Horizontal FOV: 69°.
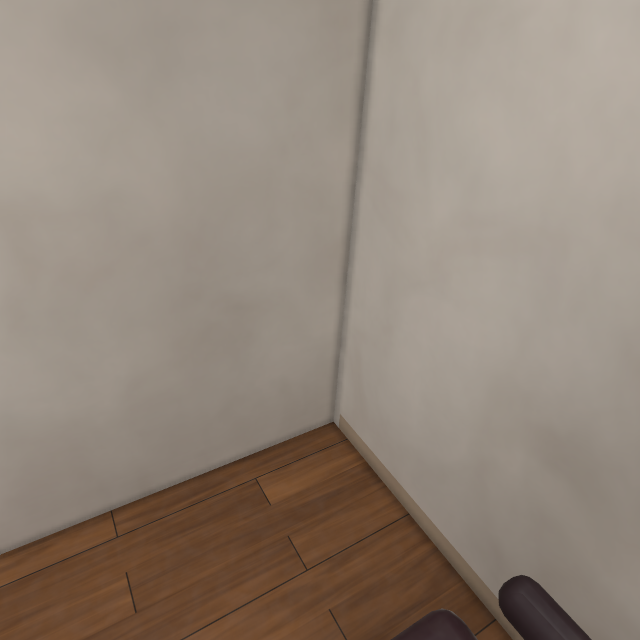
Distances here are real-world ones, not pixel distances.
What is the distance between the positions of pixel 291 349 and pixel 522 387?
80.7 centimetres

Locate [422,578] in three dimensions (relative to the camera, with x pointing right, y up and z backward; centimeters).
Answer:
(31.6, -79.8, -143.5)

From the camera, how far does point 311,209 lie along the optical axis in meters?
1.390

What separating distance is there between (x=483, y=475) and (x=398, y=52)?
1.106 meters

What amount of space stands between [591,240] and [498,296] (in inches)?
9.75

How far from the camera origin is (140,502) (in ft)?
5.267

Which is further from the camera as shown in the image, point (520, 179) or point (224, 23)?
point (224, 23)

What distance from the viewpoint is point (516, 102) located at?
2.970 feet

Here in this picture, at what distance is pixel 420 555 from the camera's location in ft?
4.911

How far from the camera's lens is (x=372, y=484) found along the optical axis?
1.717 metres

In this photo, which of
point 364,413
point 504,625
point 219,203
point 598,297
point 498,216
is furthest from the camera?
point 364,413

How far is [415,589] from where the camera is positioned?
1.406 metres

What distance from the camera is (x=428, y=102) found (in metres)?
1.098

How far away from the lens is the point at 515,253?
990 millimetres

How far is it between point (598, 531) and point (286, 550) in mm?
909

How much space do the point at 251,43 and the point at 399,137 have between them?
16.66 inches

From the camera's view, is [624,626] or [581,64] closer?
[581,64]

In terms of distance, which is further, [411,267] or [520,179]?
[411,267]

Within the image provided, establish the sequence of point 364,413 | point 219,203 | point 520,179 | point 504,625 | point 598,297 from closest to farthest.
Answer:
point 598,297
point 520,179
point 219,203
point 504,625
point 364,413

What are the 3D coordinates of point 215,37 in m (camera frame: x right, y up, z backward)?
(-0.233, 0.629, -1.035)

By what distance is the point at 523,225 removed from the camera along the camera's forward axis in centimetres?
95.7

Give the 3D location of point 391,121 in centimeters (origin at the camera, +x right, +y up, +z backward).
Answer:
(18.8, 52.2, -122.3)

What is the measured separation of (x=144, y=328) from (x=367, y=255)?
2.294ft
